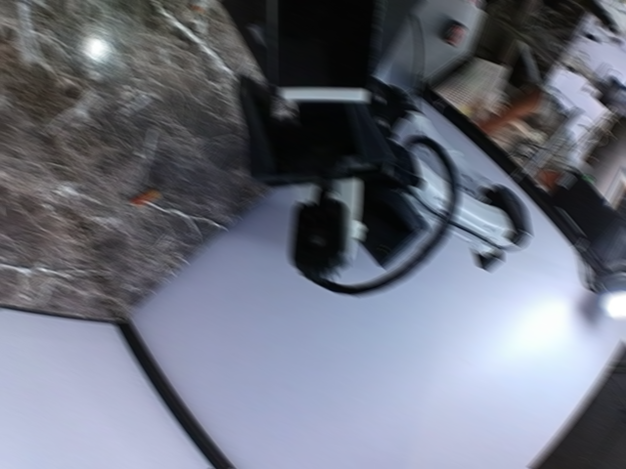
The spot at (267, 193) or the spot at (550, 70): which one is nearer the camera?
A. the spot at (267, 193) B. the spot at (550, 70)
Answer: A
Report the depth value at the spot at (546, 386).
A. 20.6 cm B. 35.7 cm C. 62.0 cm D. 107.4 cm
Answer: C
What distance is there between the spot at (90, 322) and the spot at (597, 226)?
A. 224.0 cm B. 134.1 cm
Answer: B
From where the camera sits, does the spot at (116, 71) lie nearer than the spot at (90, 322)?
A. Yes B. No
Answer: A
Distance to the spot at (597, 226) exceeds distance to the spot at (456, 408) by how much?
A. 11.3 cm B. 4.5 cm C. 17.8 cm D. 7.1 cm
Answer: A
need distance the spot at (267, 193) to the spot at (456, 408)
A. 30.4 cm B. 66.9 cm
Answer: B
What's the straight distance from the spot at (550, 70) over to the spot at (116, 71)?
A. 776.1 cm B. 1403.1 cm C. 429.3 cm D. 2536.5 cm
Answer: C
